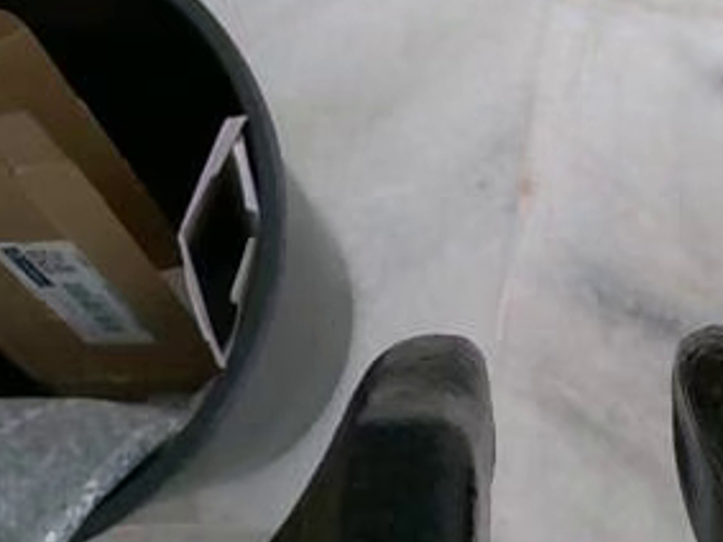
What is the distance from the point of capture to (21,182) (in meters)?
0.503

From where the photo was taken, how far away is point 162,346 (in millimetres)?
595

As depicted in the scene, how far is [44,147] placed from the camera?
484 millimetres

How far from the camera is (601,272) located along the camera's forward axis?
0.657m

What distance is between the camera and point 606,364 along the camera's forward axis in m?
0.648

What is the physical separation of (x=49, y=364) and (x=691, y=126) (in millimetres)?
421

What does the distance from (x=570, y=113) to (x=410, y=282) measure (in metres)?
0.152

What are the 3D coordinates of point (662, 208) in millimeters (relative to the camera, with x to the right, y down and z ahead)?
(194, -40, 655)

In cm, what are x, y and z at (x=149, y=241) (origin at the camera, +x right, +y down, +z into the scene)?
(-11.0, -1.5, 56.5)

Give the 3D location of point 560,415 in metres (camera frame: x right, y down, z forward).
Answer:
(0.126, 0.092, 0.648)

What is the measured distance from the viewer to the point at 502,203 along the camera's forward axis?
2.217ft

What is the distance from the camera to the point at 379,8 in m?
0.715

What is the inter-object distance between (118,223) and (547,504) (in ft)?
1.013

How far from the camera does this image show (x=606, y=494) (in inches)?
24.90

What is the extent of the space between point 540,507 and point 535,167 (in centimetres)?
21.8

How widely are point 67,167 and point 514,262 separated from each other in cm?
29.4

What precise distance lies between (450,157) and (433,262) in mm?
70

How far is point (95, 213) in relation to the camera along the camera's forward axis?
51.3 centimetres

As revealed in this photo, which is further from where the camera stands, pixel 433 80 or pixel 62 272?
pixel 433 80
